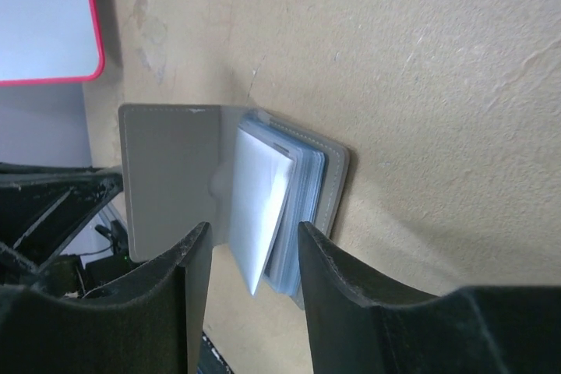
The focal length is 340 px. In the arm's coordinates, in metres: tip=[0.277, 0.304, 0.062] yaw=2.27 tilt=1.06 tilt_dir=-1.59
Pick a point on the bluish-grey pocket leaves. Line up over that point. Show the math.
Bluish-grey pocket leaves: pixel (295, 202)
Where the gripper would land: (325, 207)
Offset right in the image ≈ -0.011 m
Offset up in the image ≈ 0.001 m
Image right, in the arm's axes = (cos(yaw), sin(yaw)) = (cos(2.27), sin(2.27)) = (-0.644, 0.765)
Image up, in the arm's axes = (-sin(yaw), cos(yaw)) = (-0.765, -0.644)
Move = offset right × image right + offset up × image up = -0.011 × (-0.644, 0.765) + 0.001 × (-0.765, -0.644) = (0.006, -0.009) m
New position = tip + move = (0.277, 0.304) + (0.006, -0.009) = (0.283, 0.295) m
Length of the move = √(0.006² + (-0.009)²) = 0.011 m
Lined up to begin with (within 0.02 m)? 0.011 < 0.02, so yes
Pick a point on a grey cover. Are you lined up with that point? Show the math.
Grey cover: pixel (171, 171)
Where the gripper would land: (325, 207)
Offset right in the image ≈ -0.092 m
Offset up in the image ≈ 0.008 m
Image right, in the arm's axes = (cos(yaw), sin(yaw)) = (cos(2.27), sin(2.27)) = (-0.644, 0.765)
Image up, in the arm's axes = (-sin(yaw), cos(yaw)) = (-0.765, -0.644)
Move = offset right × image right + offset up × image up = -0.092 × (-0.644, 0.765) + 0.008 × (-0.765, -0.644) = (0.053, -0.076) m
New position = tip + move = (0.277, 0.304) + (0.053, -0.076) = (0.330, 0.228) m
Length of the move = √(0.053² + (-0.076)²) = 0.093 m
Lined up (within 0.02 m)? 0.093 ≥ 0.02, so no
